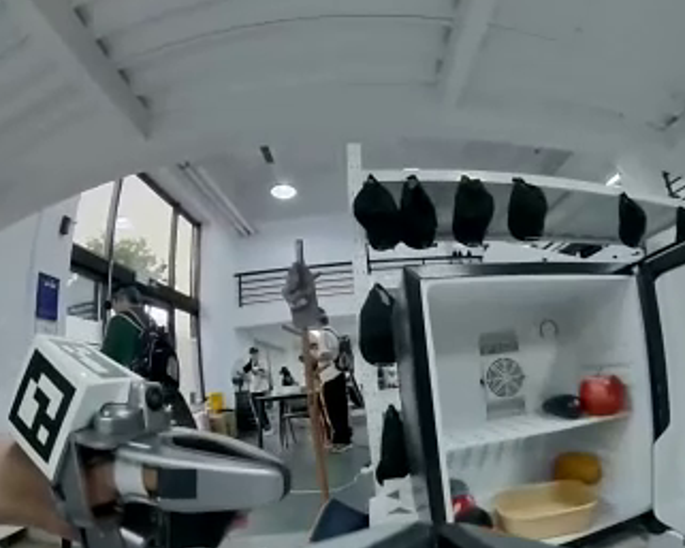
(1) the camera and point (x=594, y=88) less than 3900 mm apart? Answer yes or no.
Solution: Yes.
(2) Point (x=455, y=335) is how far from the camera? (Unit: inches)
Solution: Its depth is about 23.8 in.
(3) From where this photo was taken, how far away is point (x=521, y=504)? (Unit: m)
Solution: It's roughly 0.400 m from the lens.
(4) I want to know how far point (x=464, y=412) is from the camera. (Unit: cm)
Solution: Somewhere near 55.5 cm.
